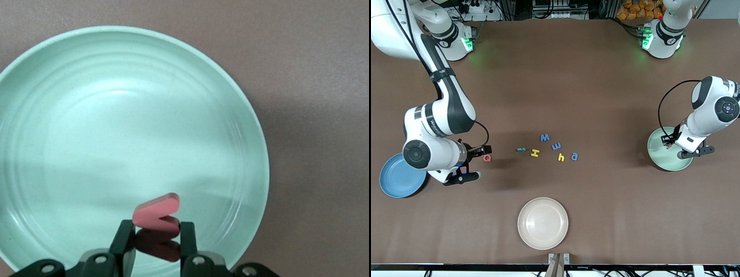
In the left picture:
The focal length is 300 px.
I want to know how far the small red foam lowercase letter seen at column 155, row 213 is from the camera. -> 146 mm.
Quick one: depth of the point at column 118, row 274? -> 126 mm.
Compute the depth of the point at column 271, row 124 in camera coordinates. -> 218 mm.
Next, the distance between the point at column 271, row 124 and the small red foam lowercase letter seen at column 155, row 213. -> 116 mm.
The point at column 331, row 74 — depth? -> 213 mm.
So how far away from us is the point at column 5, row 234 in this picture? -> 205 mm.
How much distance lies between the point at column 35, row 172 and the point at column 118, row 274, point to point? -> 122 mm.
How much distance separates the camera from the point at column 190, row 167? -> 217 mm.
